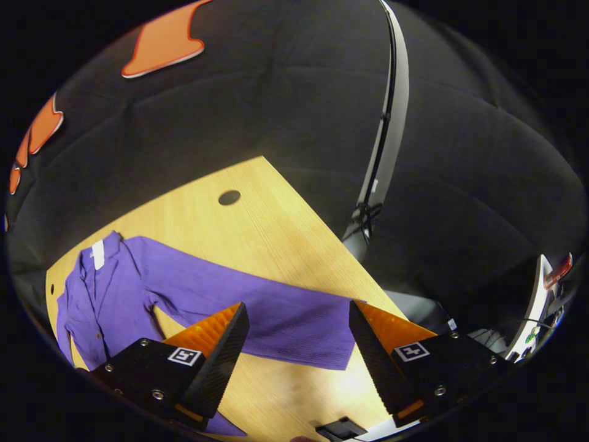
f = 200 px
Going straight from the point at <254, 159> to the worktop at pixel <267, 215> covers 0.254 meters.
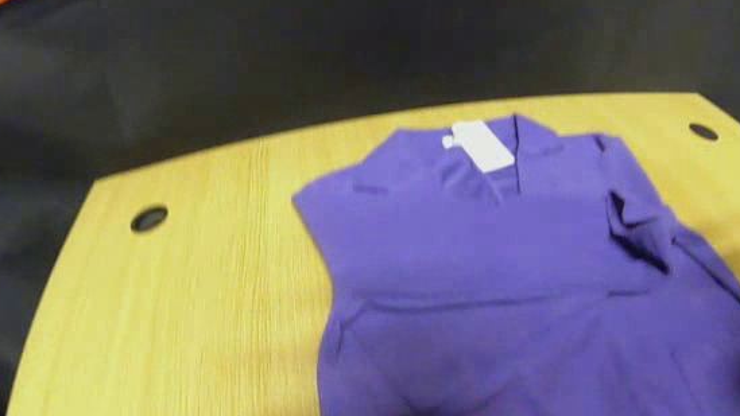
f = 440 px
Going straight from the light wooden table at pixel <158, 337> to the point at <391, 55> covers 0.480 meters.
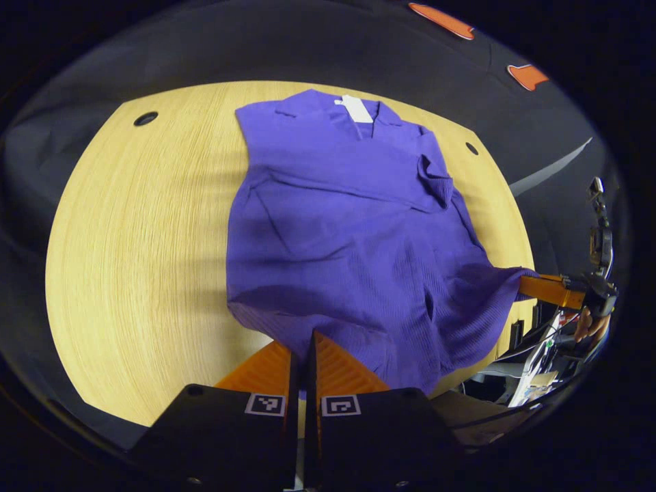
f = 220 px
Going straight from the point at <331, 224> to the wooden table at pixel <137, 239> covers 0.263 meters.
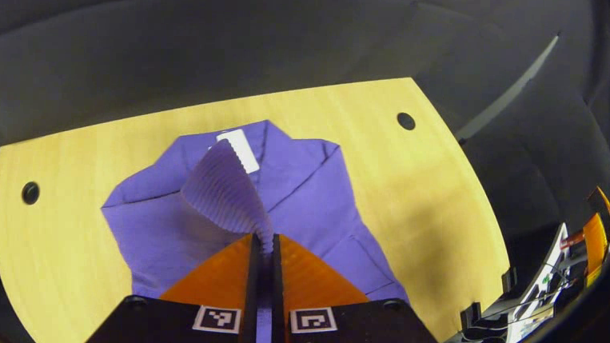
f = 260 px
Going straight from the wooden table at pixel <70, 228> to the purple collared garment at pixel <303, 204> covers 0.428 meters.
